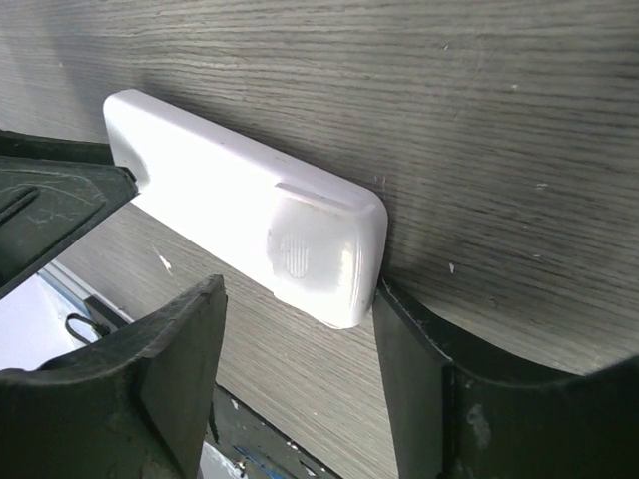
Report the depth value at the surface at (345, 129).
130 millimeters
Report the depth value at the surface at (135, 174).
191 millimeters
Report the depth value at the surface at (212, 53).
152 millimeters
Report the depth value at the surface at (284, 296).
158 millimeters
